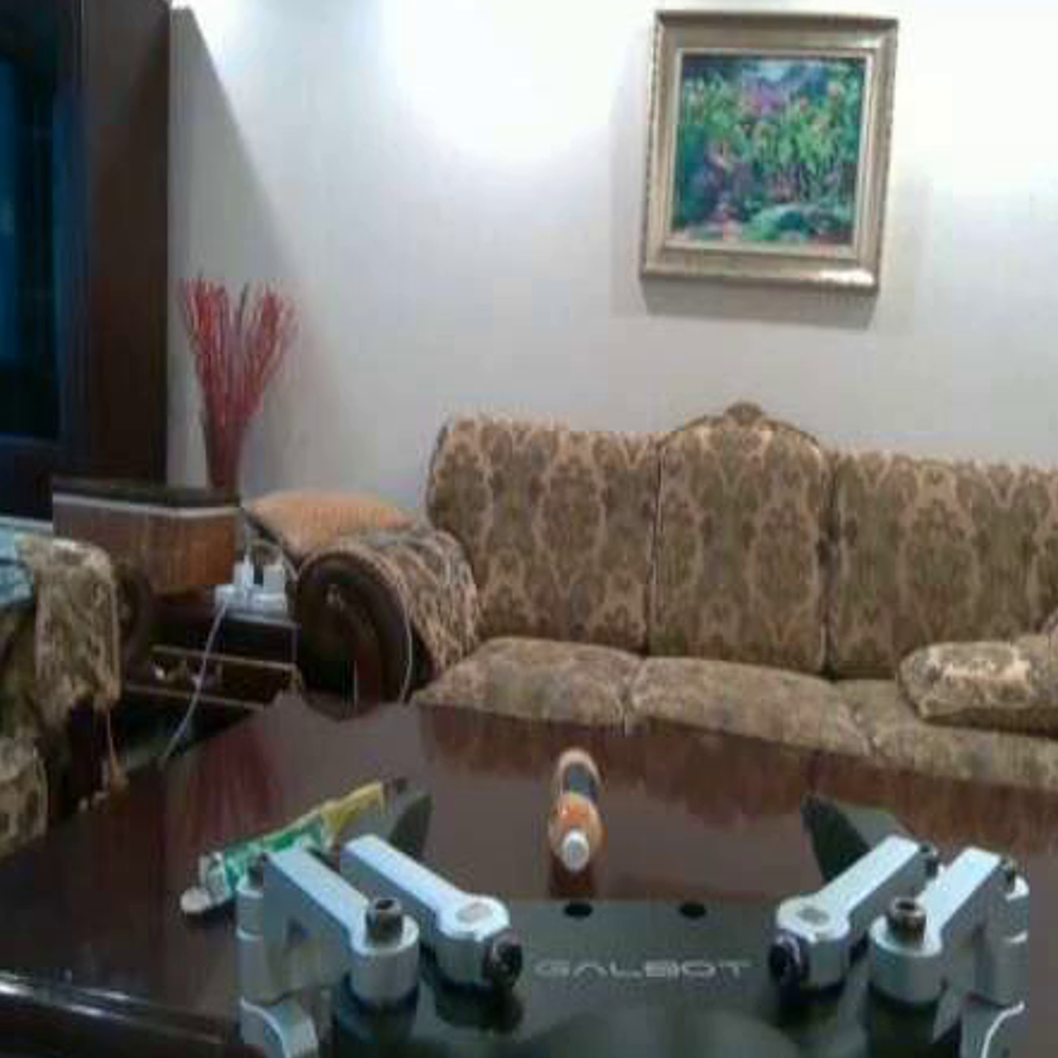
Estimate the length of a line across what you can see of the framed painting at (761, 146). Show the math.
Actual span ≈ 76.8 cm
Edges: (649, 139), (885, 155)
Apparent span = sqrt((885 - 649)^2 + (155 - 139)^2) = 237 px
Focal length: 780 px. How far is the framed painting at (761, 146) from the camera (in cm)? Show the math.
Depth = focal length * actual span / apparent span = 780 * 76.8 / 237 = 252.8 cm
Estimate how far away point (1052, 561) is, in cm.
219.8
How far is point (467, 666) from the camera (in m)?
1.992
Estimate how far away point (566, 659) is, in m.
2.118
